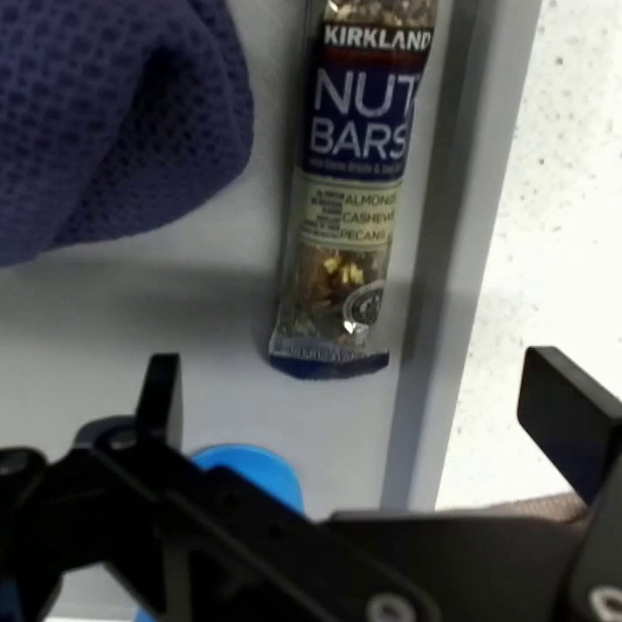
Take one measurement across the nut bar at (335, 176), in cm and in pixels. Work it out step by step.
Actual span ≈ 3.3 cm
Endpoints: (298, 172), (402, 185)
Apparent span = sqrt((402 - 298)^2 + (185 - 172)^2) = 105 px
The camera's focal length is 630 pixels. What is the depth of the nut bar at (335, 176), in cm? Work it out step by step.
Depth = focal length * actual span / apparent span = 630 * 3.3 / 105 = 19.8 cm
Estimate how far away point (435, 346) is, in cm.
23.3
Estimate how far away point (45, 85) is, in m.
0.133
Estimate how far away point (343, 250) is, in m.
0.211
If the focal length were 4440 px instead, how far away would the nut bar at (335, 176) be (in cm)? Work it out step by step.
Depth = focal length * actual span / apparent span = 4440 * 3.3 / 105 = 139.5 cm
